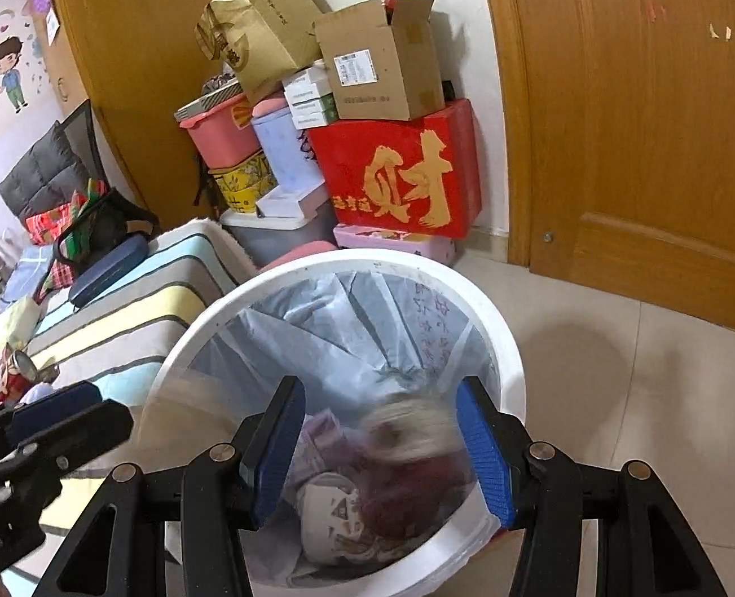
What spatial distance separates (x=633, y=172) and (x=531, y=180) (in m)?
0.249

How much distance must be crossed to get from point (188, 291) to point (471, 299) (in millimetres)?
269

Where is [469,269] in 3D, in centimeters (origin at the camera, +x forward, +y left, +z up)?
(96.0, -29.0, 8.2)

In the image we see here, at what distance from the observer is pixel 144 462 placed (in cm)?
16.4

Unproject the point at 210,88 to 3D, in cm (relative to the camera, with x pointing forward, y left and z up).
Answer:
(87.1, 49.9, 66.1)

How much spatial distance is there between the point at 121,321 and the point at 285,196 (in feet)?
2.390

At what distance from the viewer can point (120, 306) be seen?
1.065 ft

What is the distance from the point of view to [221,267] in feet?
1.304

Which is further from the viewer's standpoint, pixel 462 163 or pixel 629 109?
pixel 462 163

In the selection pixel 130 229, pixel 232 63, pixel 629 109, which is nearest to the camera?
pixel 629 109

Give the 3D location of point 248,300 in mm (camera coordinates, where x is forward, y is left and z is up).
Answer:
(264, 94, -2)

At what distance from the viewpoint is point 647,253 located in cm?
62.0

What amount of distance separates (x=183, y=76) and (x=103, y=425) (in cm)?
120.8

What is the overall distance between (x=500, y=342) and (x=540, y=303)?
0.741m

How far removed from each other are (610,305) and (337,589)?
35.49 inches

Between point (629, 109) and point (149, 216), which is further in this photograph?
point (149, 216)

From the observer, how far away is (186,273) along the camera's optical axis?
1.097 ft

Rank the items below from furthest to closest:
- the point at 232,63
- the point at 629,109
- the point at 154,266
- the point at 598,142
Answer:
the point at 232,63, the point at 598,142, the point at 629,109, the point at 154,266

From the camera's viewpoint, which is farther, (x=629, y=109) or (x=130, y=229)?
(x=130, y=229)

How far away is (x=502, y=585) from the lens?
398 millimetres

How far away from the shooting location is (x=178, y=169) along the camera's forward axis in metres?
0.979

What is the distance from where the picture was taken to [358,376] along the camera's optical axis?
31.9cm

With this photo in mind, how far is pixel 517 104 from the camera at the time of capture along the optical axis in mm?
604
